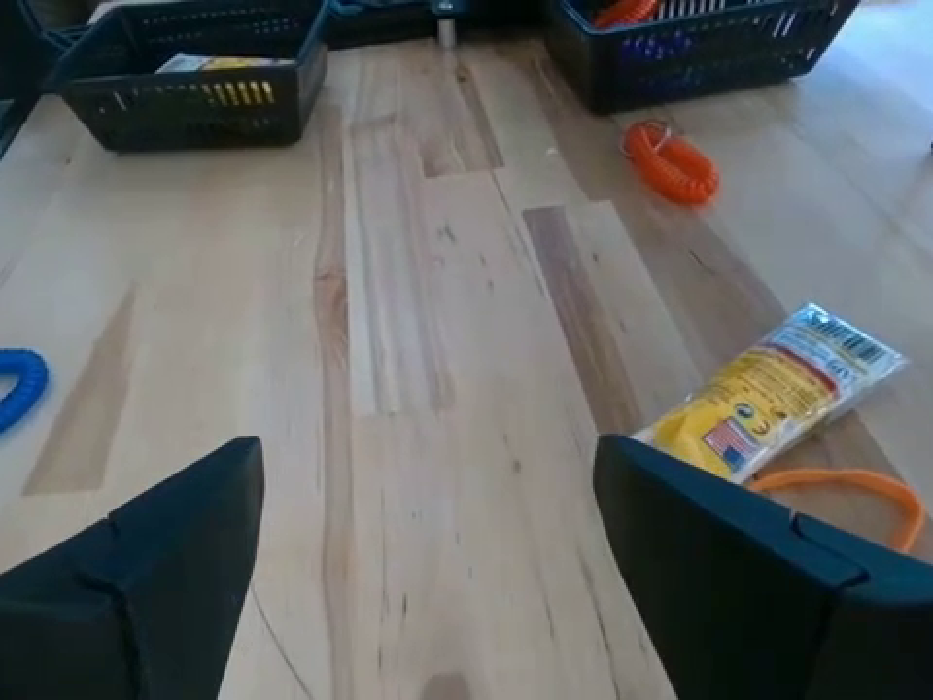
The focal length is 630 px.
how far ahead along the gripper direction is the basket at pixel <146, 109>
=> around 29.3 centimetres
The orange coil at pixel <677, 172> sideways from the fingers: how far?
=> right 13.4 centimetres
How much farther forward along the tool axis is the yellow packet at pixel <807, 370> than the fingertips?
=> around 9.5 centimetres
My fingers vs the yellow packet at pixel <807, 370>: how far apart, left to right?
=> right 12.9 centimetres
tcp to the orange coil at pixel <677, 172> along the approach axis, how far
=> around 22.4 centimetres
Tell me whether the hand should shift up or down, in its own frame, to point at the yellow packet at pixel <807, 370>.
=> down
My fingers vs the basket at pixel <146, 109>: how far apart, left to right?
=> left 14.8 centimetres
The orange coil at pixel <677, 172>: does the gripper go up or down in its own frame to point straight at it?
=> up
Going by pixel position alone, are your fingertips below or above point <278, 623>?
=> above
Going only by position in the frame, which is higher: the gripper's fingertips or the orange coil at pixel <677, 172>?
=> the orange coil at pixel <677, 172>
